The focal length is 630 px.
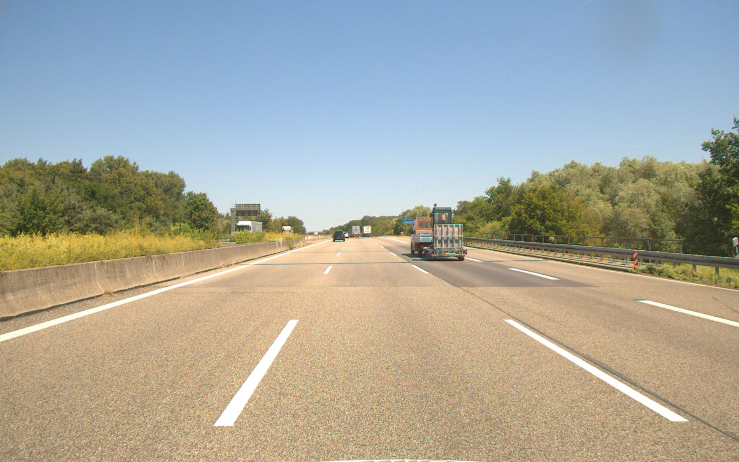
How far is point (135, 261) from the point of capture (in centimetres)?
1745

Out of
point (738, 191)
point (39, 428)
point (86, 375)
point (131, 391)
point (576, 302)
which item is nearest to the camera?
point (39, 428)

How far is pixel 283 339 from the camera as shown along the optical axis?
358 inches

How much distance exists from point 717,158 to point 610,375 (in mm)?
25362

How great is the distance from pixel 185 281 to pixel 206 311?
25.3 ft

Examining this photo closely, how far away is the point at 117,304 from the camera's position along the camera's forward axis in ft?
43.7

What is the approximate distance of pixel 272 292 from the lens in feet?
52.0

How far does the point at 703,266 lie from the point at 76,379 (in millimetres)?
21355

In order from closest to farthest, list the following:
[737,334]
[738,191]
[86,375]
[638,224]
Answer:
[86,375] → [737,334] → [738,191] → [638,224]

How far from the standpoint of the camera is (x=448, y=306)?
12900mm

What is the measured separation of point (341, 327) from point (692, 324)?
598cm

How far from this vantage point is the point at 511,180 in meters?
76.2

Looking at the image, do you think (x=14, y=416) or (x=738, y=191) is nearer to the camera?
(x=14, y=416)

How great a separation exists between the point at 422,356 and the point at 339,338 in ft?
5.38

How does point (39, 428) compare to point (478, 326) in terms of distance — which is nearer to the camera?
point (39, 428)

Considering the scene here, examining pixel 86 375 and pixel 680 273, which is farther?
pixel 680 273

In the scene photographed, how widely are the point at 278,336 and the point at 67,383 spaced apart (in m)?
3.32

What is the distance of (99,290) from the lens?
1465cm

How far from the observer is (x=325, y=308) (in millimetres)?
12726

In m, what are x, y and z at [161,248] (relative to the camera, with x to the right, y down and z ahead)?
(-6.70, 0.55, 20.32)

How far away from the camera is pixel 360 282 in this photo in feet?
62.1

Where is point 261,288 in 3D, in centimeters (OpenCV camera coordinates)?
(-296, 149, 1720)

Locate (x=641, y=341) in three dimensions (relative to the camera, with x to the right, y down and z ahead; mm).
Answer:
(3856, 1496, 8884)
